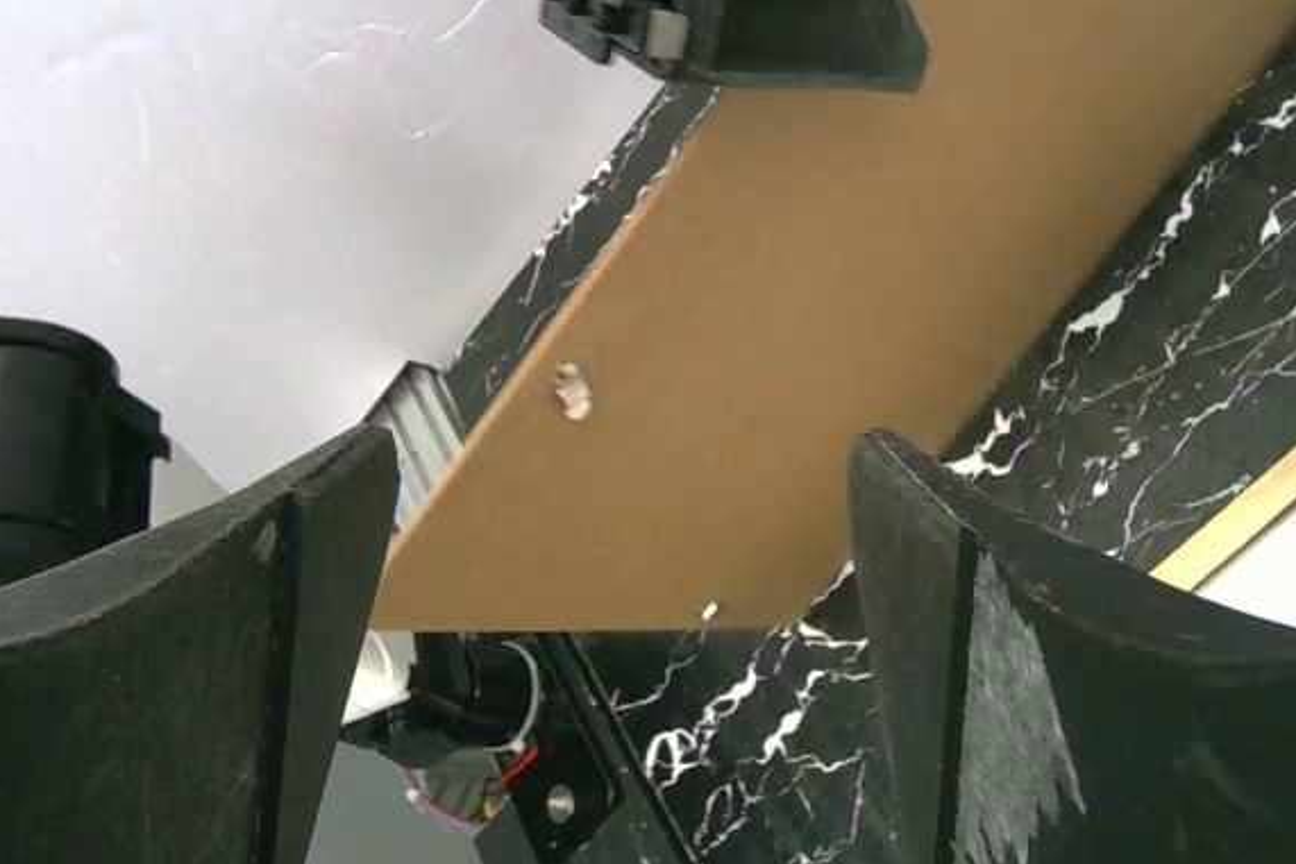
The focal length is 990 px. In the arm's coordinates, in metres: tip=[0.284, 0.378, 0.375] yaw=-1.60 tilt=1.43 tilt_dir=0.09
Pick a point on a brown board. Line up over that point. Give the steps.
Brown board: at (861, 243)
Where the gripper would land: (1199, 705)
Gap right in the image ≈ -0.023 m
Gap up in the image ≈ 0.124 m
Image right, in the arm's axes = (cos(yaw), sin(yaw)) = (cos(-1.60), sin(-1.60)) = (-0.029, -1.000)
Image up, in the arm's axes = (-sin(yaw), cos(yaw)) = (1.000, -0.029)
Move = gap right × image right + gap up × image up = -0.023 × (-0.029, -1.000) + 0.124 × (1.000, -0.029) = (0.125, 0.019) m
Goal = tip + move = (0.284, 0.378) + (0.125, 0.019) = (0.409, 0.397) m
Length of the move = √(0.125² + 0.019²) = 0.126 m
Lined up to begin with (within 0.02 m)? 0.126 ≥ 0.02, so no
